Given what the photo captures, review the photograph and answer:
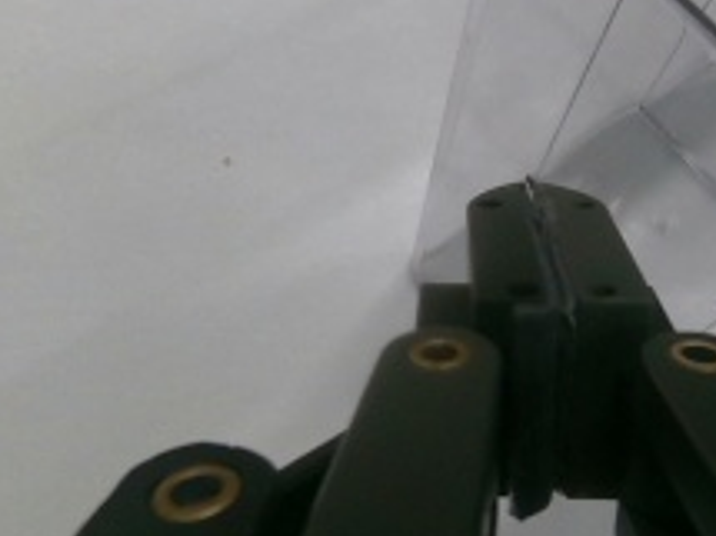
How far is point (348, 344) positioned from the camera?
0.512 feet

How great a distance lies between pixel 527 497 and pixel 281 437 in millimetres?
69

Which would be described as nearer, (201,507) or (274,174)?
(201,507)

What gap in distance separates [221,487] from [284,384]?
0.280 feet

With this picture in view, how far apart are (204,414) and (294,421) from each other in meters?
0.017

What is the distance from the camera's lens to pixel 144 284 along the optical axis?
6.31 inches

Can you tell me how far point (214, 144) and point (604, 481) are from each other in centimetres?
12.5

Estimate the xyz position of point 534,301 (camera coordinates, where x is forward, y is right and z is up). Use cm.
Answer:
(8.7, 2.2, -0.4)

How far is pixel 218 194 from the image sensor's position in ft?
0.562

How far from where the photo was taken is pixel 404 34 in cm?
19.7

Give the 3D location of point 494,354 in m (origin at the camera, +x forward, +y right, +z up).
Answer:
(0.079, 0.015, -0.010)

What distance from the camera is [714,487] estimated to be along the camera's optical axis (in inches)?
2.30

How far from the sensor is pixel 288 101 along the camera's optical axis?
0.184 m

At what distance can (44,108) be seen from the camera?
0.179 meters

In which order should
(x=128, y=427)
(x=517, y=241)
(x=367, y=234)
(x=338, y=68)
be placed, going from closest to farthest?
1. (x=517, y=241)
2. (x=128, y=427)
3. (x=367, y=234)
4. (x=338, y=68)

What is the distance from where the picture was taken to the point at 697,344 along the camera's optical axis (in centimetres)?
7.8

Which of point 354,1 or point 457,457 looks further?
point 354,1

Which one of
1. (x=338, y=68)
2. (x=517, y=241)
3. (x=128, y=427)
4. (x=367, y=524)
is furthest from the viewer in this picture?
(x=338, y=68)

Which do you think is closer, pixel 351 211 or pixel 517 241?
pixel 517 241

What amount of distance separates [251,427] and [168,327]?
0.090 ft

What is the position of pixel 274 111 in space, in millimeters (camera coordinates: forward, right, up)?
(183, -19, 37)

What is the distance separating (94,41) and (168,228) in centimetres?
5.5

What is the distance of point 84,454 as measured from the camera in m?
0.144
